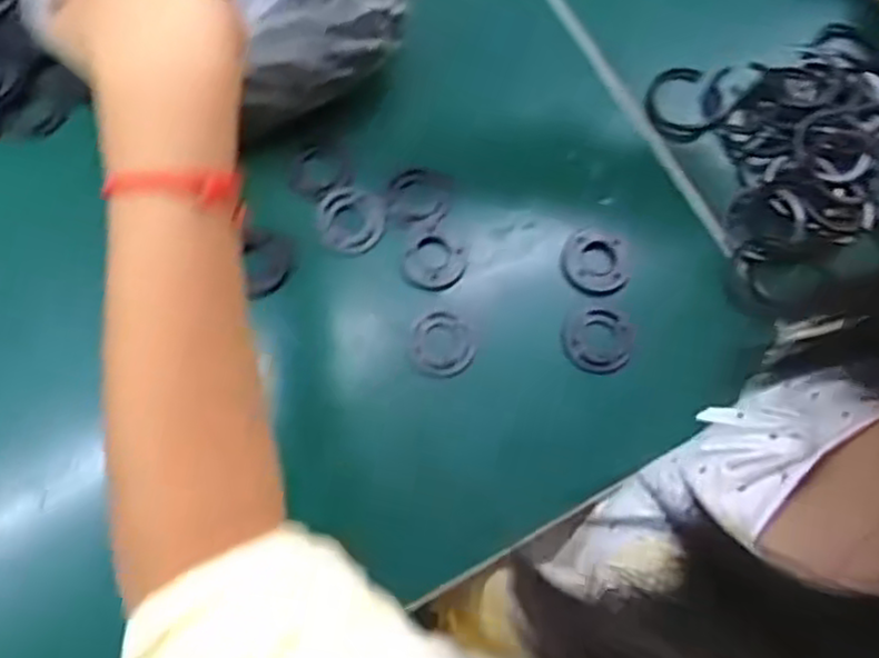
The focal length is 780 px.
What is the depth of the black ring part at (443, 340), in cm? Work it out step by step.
Edges: (443, 310), (443, 378)
Actual span ≈ 4.3 cm
Apparent span = 378 − 310 = 68 px
Distance from the camera = focal length × actual span / apparent span = 780 × 4.3 / 68 = 49.3 cm
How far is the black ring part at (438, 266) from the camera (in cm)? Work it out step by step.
Edges: (402, 263), (466, 263)
Actual span ≈ 4.2 cm
Apparent span = 466 − 402 = 64 px
Distance from the camera = focal length × actual span / apparent span = 780 × 4.2 / 64 = 51.2 cm
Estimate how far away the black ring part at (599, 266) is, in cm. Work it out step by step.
Edges: (560, 262), (626, 262)
Actual span ≈ 4.3 cm
Apparent span = 626 − 560 = 66 px
Distance from the camera = focal length × actual span / apparent span = 780 × 4.3 / 66 = 50.8 cm
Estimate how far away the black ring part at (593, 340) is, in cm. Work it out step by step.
Edges: (560, 339), (633, 339)
Actual span ≈ 4.6 cm
Apparent span = 633 − 560 = 73 px
Distance from the camera = focal length × actual span / apparent span = 780 × 4.6 / 73 = 49.2 cm
